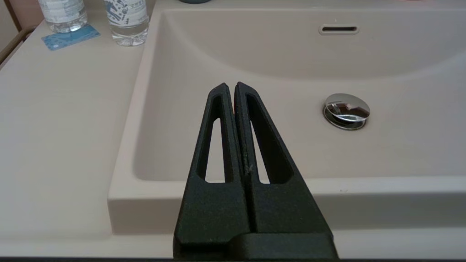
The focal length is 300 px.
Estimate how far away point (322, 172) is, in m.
0.374
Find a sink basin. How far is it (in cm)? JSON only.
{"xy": [360, 166], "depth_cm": 38.4}
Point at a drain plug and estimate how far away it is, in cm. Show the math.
Location: (346, 110)
Edges: (325, 101), (365, 121)
Apparent size = sqrt((365 - 325)**2 + (121 - 101)**2) = 45 px
Actual size ~ 6.4 cm
Distance = focal length * actual size / apparent size = 300 * 6.4 / 45 = 42.7 cm
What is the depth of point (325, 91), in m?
0.497
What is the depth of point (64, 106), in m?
0.369
